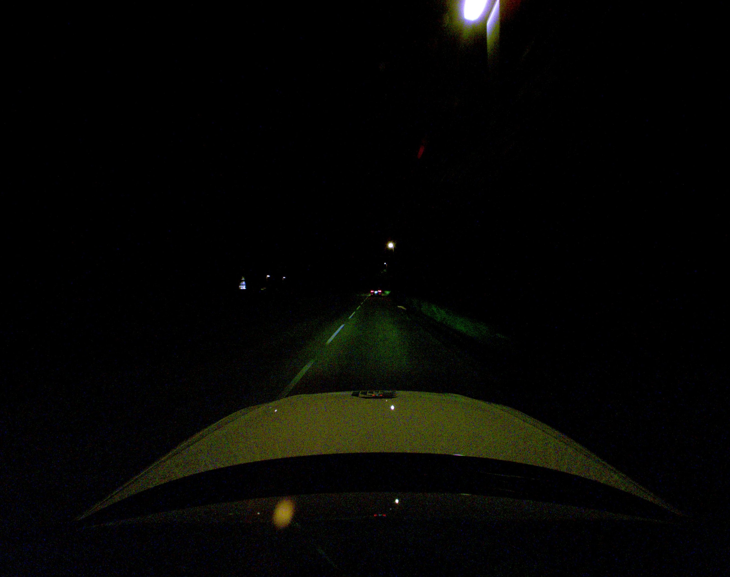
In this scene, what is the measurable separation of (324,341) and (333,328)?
2.73 m

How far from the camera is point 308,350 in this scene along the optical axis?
22.9 feet

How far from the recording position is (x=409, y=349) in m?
6.80

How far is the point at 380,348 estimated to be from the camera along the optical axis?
6.97 meters

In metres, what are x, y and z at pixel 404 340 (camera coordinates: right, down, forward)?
(1.01, 1.54, 8.02)

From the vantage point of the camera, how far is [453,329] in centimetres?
865

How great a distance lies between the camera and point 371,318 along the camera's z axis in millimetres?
14054

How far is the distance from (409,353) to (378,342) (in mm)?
1513

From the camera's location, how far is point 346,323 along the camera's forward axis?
12.3 metres

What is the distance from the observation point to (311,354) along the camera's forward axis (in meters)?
6.58

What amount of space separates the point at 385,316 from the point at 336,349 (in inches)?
312

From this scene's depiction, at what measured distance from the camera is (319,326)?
11369 mm

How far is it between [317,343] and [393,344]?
2153 millimetres

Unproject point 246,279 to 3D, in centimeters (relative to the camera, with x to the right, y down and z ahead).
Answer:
(-640, -37, 1413)

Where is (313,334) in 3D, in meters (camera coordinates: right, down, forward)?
(-1.96, 1.62, 9.49)

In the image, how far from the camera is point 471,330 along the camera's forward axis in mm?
7134
